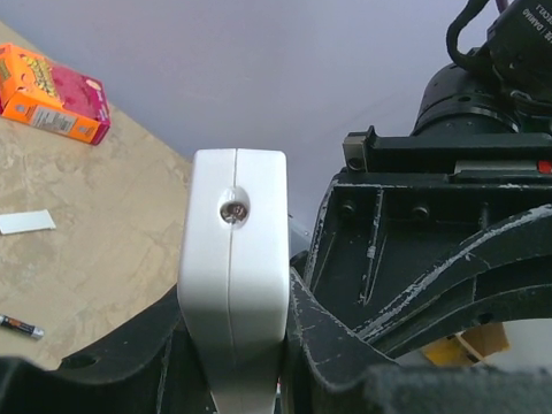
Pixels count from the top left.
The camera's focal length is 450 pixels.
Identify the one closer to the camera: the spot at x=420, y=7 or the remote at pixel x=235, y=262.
the remote at pixel x=235, y=262
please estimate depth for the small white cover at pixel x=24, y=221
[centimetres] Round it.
approximately 48 cm
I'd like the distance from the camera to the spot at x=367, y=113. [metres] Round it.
approximately 0.78 m
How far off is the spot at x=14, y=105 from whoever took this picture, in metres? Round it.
approximately 0.55 m
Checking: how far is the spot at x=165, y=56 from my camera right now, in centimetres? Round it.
approximately 74 cm
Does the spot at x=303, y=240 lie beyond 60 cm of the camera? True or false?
true
